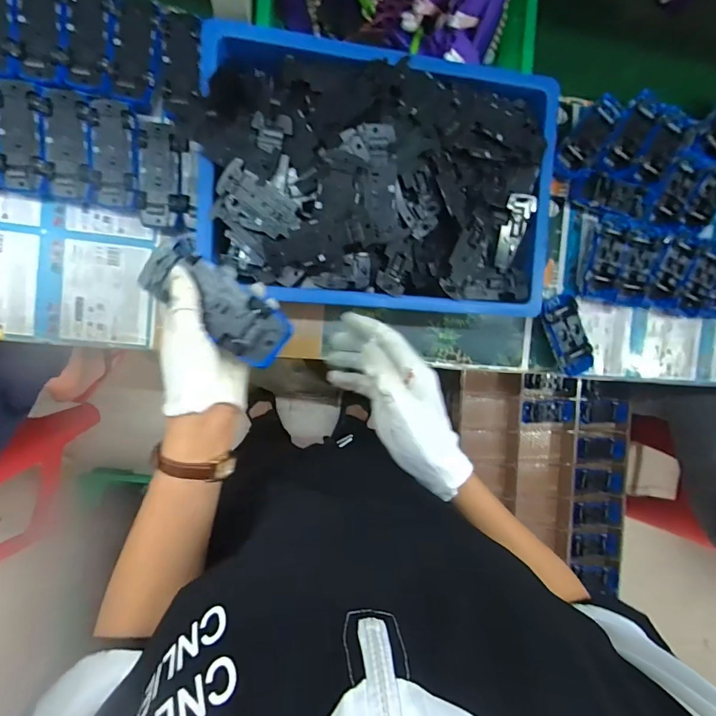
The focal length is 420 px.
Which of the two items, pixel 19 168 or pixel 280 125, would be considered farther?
pixel 19 168

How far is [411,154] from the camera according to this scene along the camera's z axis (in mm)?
499

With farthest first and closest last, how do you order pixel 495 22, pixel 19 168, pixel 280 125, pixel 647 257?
pixel 647 257 → pixel 495 22 → pixel 19 168 → pixel 280 125

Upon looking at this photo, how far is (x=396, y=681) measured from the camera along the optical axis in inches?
7.17

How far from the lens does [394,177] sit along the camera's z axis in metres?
0.490

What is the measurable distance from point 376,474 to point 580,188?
571mm

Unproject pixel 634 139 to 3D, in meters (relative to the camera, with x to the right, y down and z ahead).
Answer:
(0.444, -0.351, 0.682)

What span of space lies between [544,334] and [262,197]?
18.70 inches

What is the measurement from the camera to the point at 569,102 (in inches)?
27.01

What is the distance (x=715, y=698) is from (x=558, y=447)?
0.902m

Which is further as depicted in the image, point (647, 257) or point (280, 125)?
point (647, 257)

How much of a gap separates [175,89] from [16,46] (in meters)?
0.185

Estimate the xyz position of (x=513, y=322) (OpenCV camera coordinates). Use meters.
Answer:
(0.251, -0.057, 0.686)

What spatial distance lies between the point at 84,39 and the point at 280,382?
832 mm

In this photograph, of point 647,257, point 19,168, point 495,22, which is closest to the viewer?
point 19,168

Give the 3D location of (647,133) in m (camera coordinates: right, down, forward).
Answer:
(0.461, -0.357, 0.675)

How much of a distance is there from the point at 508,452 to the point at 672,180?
64.1cm

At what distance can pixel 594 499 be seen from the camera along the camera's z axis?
3.533ft

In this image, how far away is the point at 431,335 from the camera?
2.152 ft

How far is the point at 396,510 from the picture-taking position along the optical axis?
397 millimetres

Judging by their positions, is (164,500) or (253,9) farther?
(253,9)

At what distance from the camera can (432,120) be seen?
50.0 centimetres

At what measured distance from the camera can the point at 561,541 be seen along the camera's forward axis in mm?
1096
